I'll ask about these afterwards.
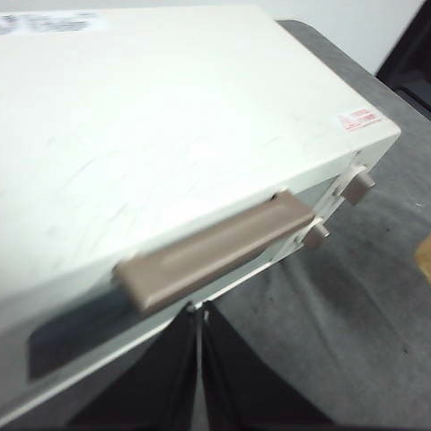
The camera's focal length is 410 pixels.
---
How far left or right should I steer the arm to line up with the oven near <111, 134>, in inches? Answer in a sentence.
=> Lining my fingers up with the oven near <111, 134> takes a sideways move of 2.0 inches left.
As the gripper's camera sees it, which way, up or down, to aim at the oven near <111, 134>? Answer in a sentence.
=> For pointing at the oven near <111, 134>, the required shift in the wrist image is up.
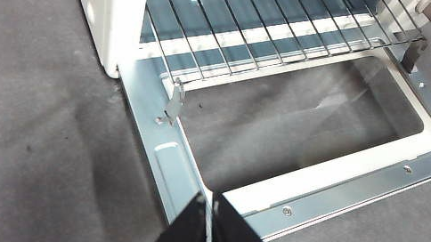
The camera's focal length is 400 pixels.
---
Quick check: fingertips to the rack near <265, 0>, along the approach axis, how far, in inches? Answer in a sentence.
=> Measured along the approach axis, the fingertips are short of the rack near <265, 0> by 13.9 inches.
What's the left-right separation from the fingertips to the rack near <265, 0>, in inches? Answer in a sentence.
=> The lateral offset of the rack near <265, 0> from the gripper fingertips is 2.4 inches right.
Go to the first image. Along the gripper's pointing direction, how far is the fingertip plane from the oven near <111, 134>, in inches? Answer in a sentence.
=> For the fingertips to be even with the oven near <111, 134>, the arm must advance 4.9 inches.
